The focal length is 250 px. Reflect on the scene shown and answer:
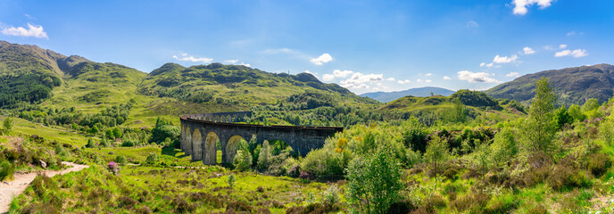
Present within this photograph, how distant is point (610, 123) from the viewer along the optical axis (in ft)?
54.7

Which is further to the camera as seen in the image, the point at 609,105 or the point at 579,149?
the point at 609,105

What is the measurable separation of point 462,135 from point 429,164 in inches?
1002

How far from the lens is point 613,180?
33.5 feet

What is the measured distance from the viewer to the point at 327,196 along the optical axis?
17953mm

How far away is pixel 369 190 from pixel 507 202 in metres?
6.18

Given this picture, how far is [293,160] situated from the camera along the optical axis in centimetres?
4581

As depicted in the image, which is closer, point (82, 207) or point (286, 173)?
point (82, 207)

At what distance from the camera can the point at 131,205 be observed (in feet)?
57.9

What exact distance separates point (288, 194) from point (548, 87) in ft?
91.8

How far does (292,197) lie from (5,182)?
21548 millimetres

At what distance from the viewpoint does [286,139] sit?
49.9m

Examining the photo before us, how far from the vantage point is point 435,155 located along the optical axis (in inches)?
927

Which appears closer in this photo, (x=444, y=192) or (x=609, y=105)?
(x=444, y=192)

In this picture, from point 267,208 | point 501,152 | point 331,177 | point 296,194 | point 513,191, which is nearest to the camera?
point 513,191

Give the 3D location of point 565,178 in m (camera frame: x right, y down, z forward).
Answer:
(11.95, 3.32, 11.46)

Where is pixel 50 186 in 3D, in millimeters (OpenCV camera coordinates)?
(-14712, 4580, 14203)

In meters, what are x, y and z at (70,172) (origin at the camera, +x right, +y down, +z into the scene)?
(-16.05, 4.46, 16.84)

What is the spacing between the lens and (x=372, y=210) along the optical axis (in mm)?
13141

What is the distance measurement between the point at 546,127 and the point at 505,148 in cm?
310

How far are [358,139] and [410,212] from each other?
31.0 meters

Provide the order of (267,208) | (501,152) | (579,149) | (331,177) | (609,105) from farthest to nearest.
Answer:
1. (609,105)
2. (331,177)
3. (267,208)
4. (501,152)
5. (579,149)

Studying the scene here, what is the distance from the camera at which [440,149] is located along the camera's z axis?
23.4 meters
